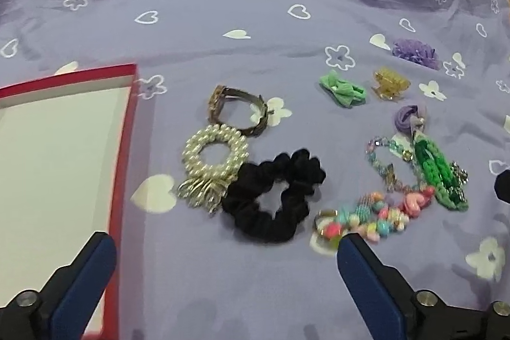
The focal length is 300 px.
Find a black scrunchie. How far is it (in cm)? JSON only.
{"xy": [240, 209], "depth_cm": 20.4}
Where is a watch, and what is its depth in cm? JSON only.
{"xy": [240, 96], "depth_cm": 31.7}
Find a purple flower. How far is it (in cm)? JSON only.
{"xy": [416, 52], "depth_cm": 36.7}
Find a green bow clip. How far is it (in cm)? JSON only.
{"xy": [340, 90], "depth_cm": 30.7}
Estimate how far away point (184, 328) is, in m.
0.16
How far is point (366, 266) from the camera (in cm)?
8.8
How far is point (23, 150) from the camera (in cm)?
27.0
